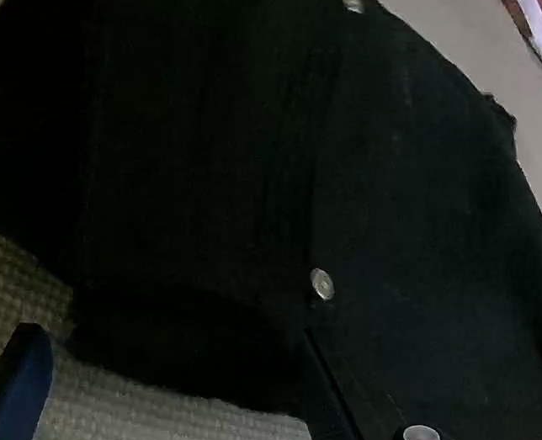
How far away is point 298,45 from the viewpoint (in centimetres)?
16.8

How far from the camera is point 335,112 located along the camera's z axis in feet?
0.580

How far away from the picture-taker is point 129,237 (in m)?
0.114

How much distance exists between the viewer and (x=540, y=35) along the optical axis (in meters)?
0.558

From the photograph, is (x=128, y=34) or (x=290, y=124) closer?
(x=128, y=34)

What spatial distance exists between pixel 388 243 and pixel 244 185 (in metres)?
0.076

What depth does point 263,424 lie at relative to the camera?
170 millimetres

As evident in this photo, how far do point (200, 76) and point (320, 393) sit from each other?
88 millimetres

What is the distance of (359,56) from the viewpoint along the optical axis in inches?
7.55

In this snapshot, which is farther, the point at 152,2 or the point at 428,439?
the point at 152,2

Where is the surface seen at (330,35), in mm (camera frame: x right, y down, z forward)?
(24, -67, 181)

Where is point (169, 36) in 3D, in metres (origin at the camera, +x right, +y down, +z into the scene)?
(-0.026, -0.049, 0.131)

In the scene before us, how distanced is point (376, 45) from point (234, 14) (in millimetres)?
75

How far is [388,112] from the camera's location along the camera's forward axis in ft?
0.658

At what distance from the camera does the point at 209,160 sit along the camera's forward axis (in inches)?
5.33

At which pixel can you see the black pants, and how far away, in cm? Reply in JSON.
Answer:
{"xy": [252, 135], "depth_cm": 14.8}

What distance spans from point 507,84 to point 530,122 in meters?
0.056

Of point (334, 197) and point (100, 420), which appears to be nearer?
point (100, 420)
